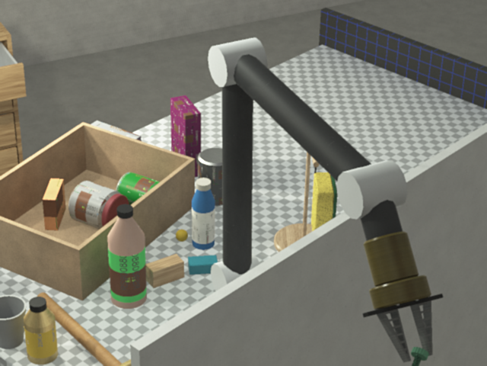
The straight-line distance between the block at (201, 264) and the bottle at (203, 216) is 0.3 ft.
